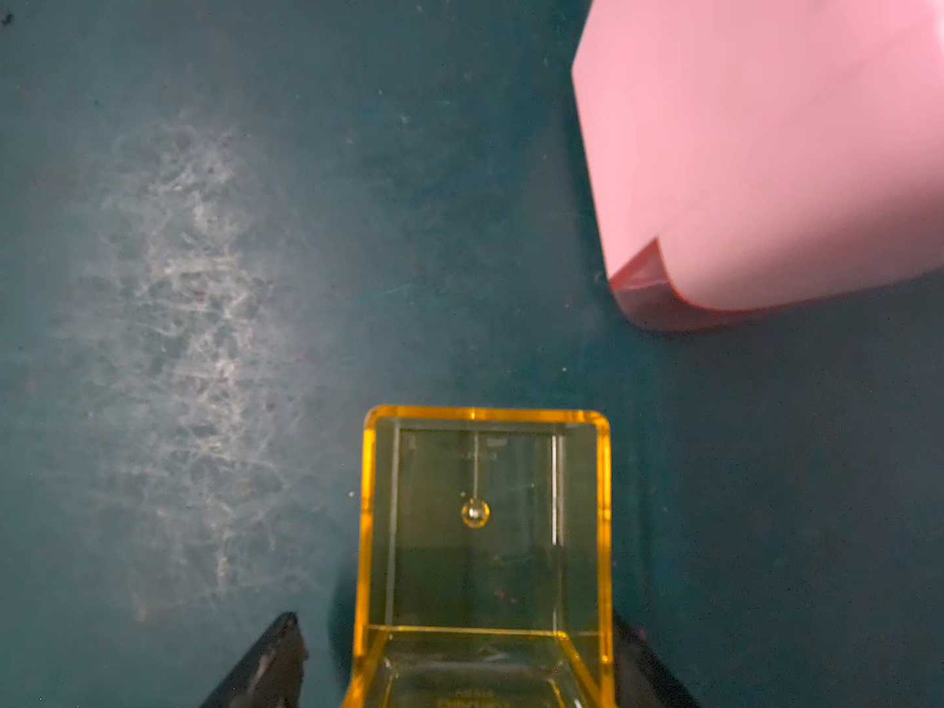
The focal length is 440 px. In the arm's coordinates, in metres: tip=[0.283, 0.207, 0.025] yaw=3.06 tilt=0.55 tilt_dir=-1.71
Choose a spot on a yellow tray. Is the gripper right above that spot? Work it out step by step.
Yellow tray: pixel (484, 533)
Going straight down, the gripper lands at: (438, 618)
Offset right in the image ≈ 0.011 m
Offset up in the image ≈ 0.019 m
Image right, in the arm's axes = (cos(yaw), sin(yaw)) = (cos(3.06), sin(3.06)) = (-0.997, 0.082)
Image up, in the arm's axes = (-sin(yaw), cos(yaw)) = (-0.082, -0.997)
Move = offset right × image right + offset up × image up = 0.011 × (-0.997, 0.082) + 0.019 × (-0.082, -0.997) = (-0.013, -0.018) m
Goal = tip + move = (0.283, 0.207) + (-0.013, -0.018) = (0.270, 0.189) m
Length of the move = √((-0.013)² + (-0.018)²) = 0.022 m
Lined up (within 0.02 m)? 0.022 ≥ 0.02, so no
